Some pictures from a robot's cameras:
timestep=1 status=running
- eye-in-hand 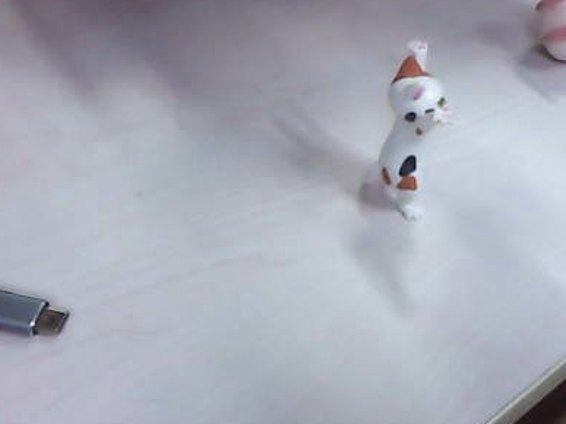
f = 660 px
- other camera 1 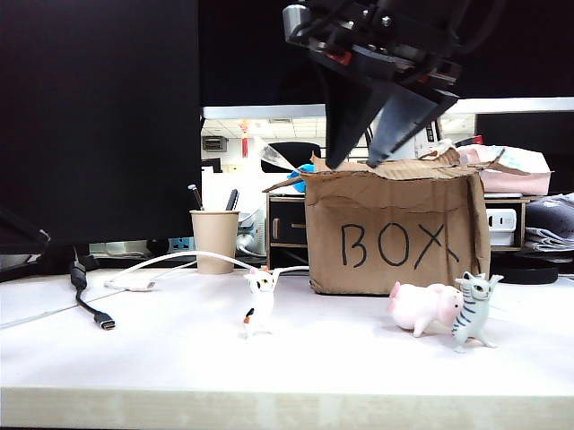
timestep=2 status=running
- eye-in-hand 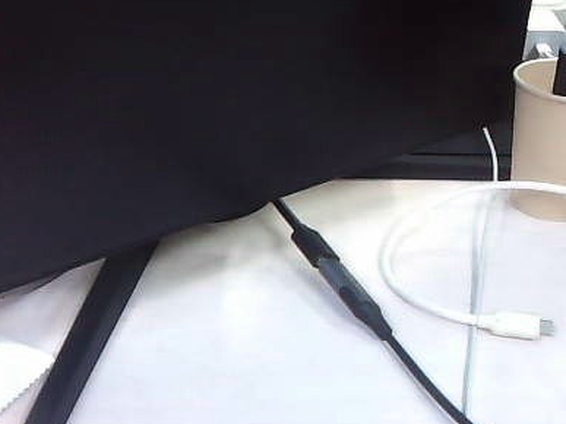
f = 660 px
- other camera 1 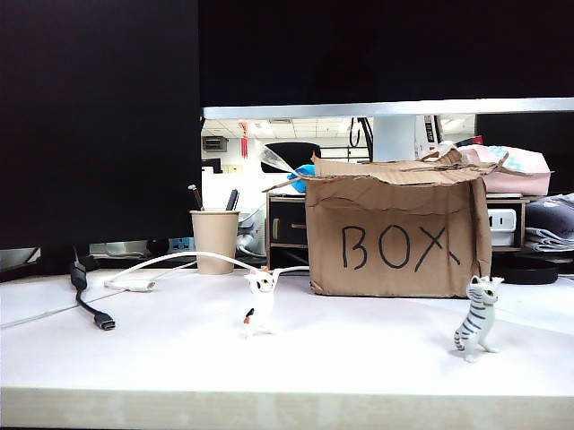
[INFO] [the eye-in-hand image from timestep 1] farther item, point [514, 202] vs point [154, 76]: point [154, 76]
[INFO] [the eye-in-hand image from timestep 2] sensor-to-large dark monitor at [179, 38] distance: 30.5 cm
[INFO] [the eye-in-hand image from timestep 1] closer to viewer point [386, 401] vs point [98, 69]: point [386, 401]
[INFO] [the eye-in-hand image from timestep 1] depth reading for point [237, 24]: 32.5 cm
